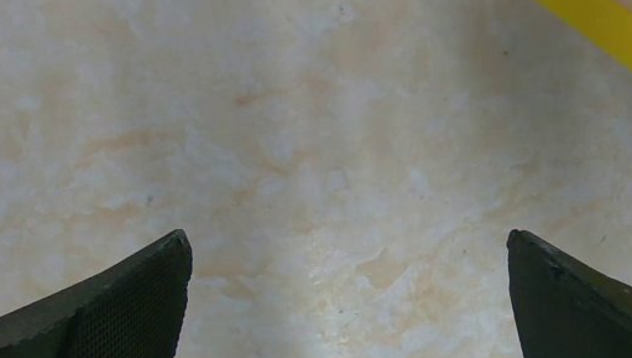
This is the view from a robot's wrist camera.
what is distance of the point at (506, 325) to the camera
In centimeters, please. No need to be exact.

43 cm

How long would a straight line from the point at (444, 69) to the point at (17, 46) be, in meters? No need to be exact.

0.32 m

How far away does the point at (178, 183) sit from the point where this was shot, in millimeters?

409 mm

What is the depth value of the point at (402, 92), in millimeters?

419 mm

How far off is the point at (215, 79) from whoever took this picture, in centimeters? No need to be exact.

41 cm

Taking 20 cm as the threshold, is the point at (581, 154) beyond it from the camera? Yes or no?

yes

